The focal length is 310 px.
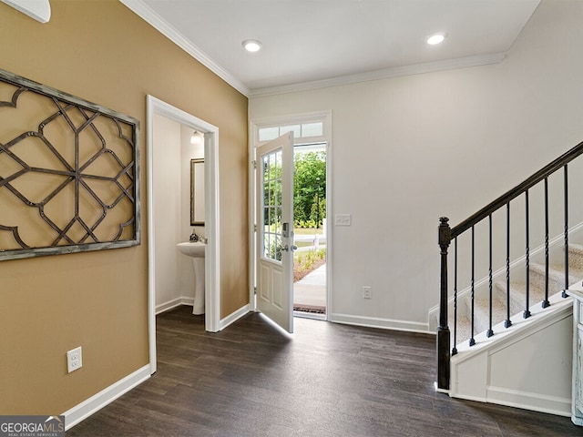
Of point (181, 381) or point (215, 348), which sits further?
point (215, 348)

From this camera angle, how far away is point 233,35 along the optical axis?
2543 mm

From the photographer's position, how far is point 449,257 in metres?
3.06

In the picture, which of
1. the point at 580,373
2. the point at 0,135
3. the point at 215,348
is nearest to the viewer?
the point at 0,135

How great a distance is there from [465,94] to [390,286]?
2.05m

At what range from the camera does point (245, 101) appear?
370cm

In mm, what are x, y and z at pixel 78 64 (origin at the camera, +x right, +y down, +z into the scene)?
(-1256, -912, 1801)

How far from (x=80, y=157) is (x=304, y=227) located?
7.07 m

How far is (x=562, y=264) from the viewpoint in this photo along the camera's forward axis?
8.93 ft

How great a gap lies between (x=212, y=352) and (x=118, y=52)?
7.92 feet

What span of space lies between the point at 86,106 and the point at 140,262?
108cm

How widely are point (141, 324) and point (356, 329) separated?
208 cm

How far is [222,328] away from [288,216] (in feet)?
4.49

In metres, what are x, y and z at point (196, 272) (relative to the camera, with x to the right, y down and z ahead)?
(-1.16, 0.66, 3.71)

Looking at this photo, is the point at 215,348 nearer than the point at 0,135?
No

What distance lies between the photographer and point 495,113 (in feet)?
9.52

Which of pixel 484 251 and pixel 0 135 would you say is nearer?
pixel 0 135

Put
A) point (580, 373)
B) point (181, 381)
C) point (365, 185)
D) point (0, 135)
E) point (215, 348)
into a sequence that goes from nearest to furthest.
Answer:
1. point (0, 135)
2. point (580, 373)
3. point (181, 381)
4. point (215, 348)
5. point (365, 185)

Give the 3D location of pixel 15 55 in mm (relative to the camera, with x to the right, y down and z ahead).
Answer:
(-1362, -808, 1508)

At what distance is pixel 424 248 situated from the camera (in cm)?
311

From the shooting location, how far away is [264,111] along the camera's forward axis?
3691 millimetres

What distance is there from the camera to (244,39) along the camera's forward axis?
2.61 m

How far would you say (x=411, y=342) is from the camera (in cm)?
287
